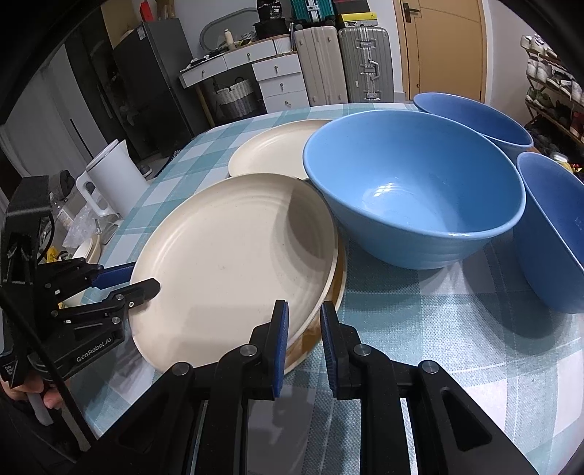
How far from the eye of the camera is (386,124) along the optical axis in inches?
8.14

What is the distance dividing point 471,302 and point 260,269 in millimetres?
200

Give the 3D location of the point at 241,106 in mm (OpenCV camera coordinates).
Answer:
(-602, -1418, 1781)

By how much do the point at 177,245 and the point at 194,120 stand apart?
7.801ft

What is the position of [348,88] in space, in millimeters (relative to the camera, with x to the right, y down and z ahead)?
(390, -1412, 1519)

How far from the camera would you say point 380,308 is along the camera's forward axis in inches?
6.83

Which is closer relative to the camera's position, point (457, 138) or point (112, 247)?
point (457, 138)

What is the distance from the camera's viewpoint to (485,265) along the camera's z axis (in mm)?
167

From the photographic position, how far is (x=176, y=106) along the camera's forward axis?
1631 mm

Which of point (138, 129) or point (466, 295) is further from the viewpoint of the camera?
point (138, 129)

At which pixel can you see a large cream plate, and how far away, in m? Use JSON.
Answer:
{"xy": [234, 256], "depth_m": 0.223}

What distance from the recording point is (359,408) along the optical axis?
0.13m

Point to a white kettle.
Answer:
[110,175]

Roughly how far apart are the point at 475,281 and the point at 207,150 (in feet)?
1.95

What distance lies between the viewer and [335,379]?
0.231ft

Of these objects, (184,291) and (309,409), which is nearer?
(309,409)

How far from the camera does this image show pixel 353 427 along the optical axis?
0.12 metres

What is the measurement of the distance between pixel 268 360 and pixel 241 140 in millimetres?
528

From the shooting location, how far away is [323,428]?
0.12m
